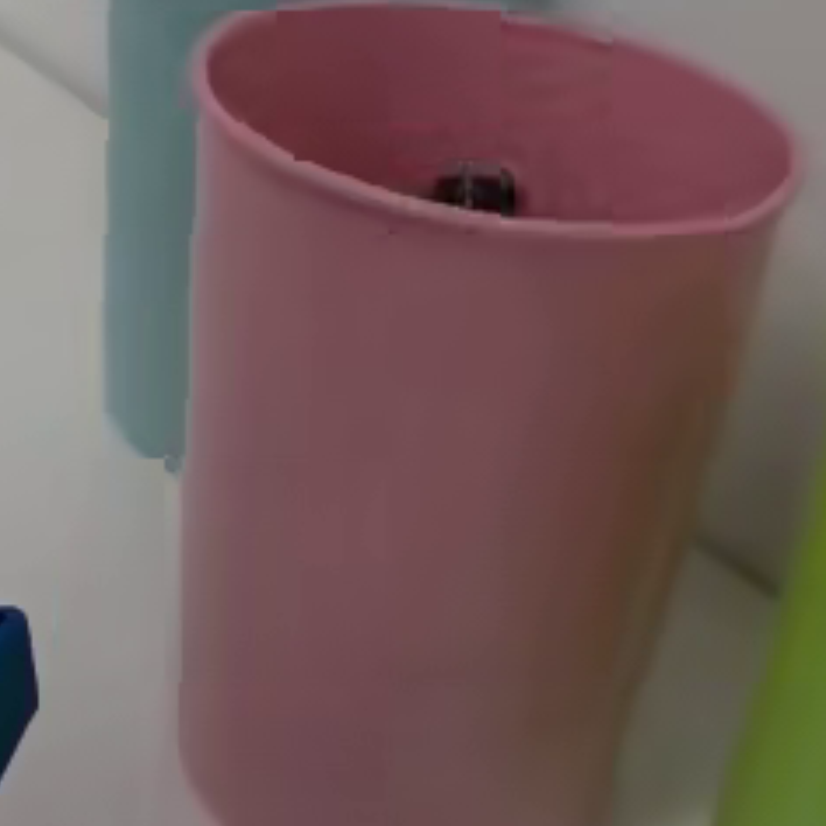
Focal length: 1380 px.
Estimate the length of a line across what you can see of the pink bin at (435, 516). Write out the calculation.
Real span ~ 14.0 cm
Edge pixels: (191, 442), (709, 460)
Apparent span = sqrt((709 - 191)**2 + (460 - 442)**2) = 518 px
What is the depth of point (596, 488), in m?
0.345
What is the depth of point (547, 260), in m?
0.304
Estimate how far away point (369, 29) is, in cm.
41.8
